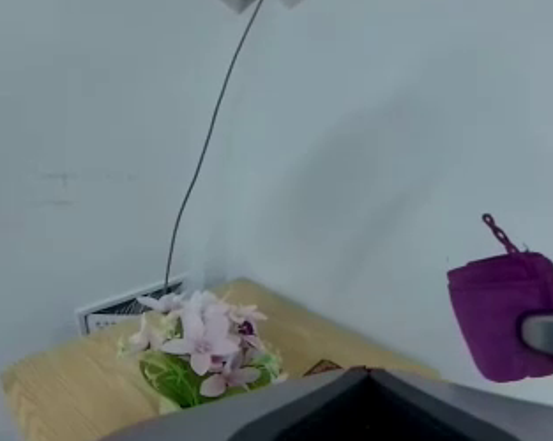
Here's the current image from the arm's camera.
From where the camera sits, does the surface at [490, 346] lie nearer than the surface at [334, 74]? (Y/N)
Y
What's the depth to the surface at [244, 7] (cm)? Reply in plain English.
About 62.3 centimetres from the camera.
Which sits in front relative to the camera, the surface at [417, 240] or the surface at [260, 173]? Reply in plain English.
It's the surface at [417, 240].
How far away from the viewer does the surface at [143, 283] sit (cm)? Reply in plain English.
It's about 69.8 centimetres away.
